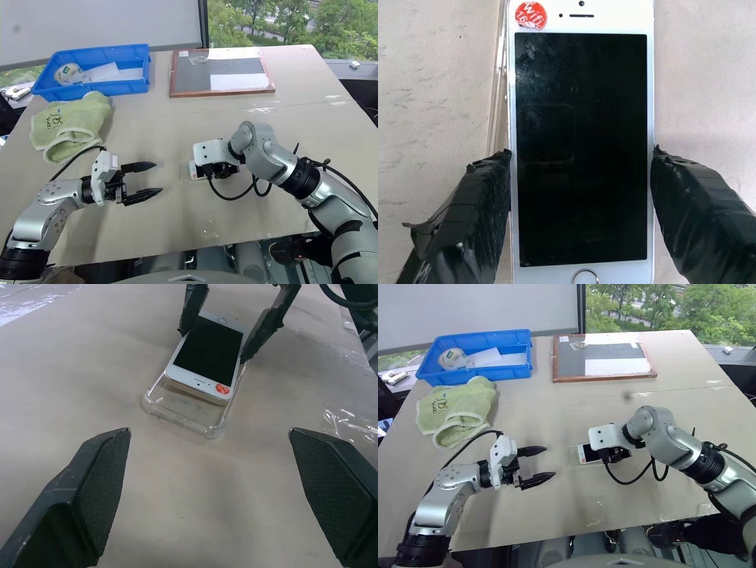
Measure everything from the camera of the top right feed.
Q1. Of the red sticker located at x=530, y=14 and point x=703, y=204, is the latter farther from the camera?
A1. nope

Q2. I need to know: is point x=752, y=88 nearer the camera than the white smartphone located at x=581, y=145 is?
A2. nope

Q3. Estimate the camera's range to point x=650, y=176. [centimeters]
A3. About 9.7 cm.

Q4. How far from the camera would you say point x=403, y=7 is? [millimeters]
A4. 99 mm from the camera.

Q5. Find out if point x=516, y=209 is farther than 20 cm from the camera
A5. nope

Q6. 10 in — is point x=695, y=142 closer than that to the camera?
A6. yep

